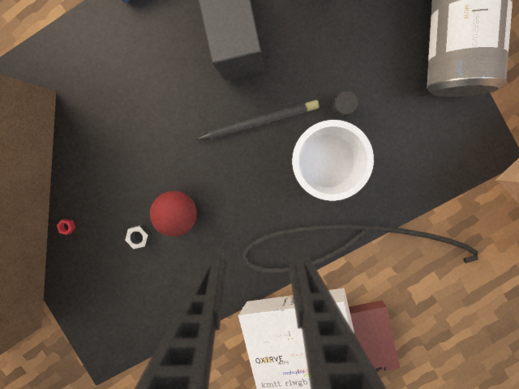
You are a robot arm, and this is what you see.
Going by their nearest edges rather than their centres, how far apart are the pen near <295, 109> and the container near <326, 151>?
around 0.7 inches
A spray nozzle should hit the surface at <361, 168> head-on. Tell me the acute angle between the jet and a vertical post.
around 85°
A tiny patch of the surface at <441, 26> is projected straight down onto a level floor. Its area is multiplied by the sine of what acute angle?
around 22°
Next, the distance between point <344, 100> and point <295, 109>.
around 1.6 inches
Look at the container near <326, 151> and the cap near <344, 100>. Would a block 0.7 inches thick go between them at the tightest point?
no
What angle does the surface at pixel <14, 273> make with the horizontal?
around 90°
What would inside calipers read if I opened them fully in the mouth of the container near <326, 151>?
around 2.1 inches
